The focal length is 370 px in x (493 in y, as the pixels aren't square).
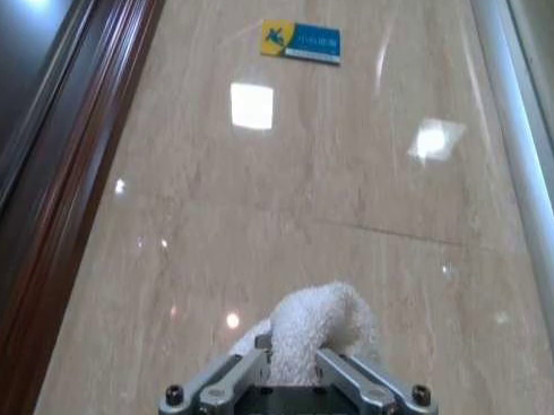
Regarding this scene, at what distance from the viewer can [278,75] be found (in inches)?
18.80

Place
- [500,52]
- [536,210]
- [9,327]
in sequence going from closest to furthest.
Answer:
[9,327] < [536,210] < [500,52]

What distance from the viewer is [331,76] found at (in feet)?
1.573

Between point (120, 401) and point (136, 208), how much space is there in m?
0.146

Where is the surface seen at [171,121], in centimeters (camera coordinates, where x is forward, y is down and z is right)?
(43.1, -7.6, -12.4)

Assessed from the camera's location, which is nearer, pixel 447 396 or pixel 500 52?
pixel 447 396

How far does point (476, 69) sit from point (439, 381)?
33.5 cm

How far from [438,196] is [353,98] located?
0.447 feet

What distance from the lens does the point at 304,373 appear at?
163 mm

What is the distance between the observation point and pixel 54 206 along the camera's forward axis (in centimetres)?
35.2

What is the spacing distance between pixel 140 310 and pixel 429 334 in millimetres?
258

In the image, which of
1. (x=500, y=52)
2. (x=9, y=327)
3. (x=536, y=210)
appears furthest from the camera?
(x=500, y=52)

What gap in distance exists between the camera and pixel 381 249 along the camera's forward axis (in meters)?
0.365

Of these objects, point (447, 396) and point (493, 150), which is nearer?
point (447, 396)

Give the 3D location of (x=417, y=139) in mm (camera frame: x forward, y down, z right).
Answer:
(434, -59, 164)

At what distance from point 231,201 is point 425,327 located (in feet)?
0.678

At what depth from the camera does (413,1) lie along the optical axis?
0.566 metres

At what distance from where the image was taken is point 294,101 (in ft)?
1.496

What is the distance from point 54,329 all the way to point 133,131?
0.186m

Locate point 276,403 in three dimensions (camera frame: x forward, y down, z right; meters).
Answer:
(0.134, 0.054, 0.000)

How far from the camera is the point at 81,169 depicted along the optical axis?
373mm

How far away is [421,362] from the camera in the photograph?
0.315 metres
